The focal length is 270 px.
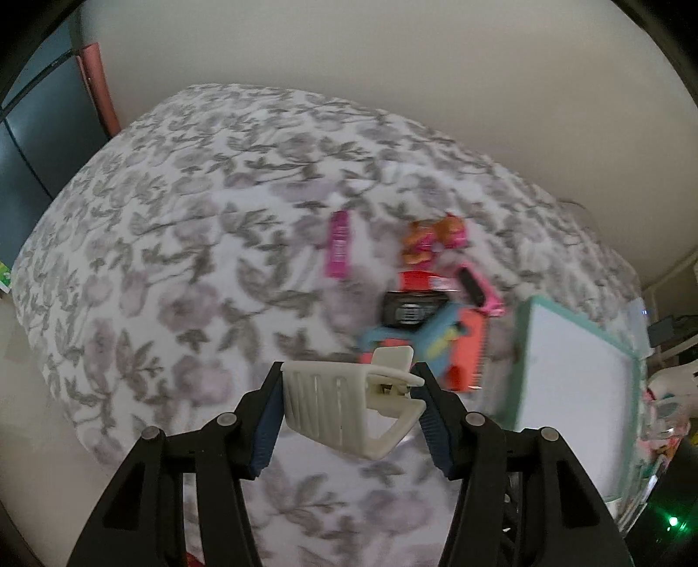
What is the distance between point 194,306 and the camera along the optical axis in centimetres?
23.8

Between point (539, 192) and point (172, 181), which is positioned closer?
point (172, 181)

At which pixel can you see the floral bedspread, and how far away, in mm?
(175, 262), 255 mm

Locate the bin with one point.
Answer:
(580, 393)

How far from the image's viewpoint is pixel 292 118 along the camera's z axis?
38.6cm

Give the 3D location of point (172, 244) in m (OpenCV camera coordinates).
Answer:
(-0.207, -0.065, 0.264)

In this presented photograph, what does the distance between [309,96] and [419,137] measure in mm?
248

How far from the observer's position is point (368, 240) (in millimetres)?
287

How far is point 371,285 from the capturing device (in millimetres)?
266

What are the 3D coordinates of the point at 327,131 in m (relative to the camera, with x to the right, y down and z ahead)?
(-0.033, -0.272, 0.372)

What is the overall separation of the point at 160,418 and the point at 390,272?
0.275m

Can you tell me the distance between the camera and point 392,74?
14.54 inches

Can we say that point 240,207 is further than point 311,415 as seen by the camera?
Yes

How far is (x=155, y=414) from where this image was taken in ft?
0.623

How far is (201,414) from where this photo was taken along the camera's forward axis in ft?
0.650

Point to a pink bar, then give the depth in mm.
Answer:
(338, 244), 270 mm

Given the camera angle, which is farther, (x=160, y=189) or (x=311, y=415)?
(x=160, y=189)

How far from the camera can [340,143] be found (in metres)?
0.359

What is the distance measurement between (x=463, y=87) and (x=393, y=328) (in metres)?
0.451

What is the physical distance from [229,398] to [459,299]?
0.794ft
